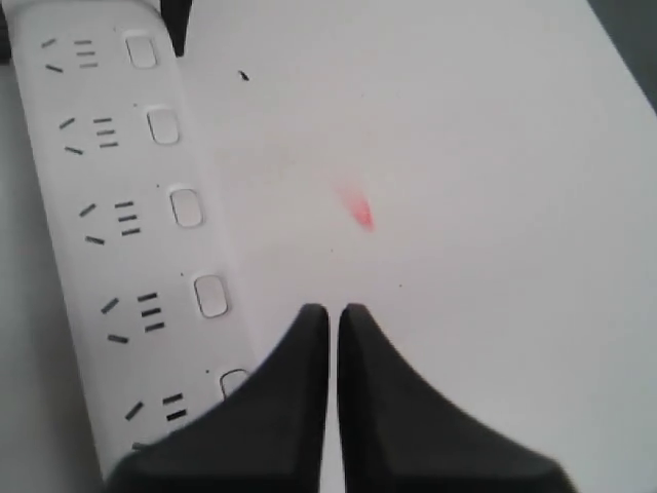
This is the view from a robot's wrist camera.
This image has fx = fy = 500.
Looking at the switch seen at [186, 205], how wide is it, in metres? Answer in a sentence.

The estimated width of the switch seen at [186, 205] is 0.013 m.

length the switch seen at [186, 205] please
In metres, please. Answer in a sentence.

At full length, the switch seen at [186, 205] measures close to 0.018 m.

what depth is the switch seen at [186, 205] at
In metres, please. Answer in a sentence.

Seen from the camera, the switch seen at [186, 205] lies at a depth of 0.230 m.

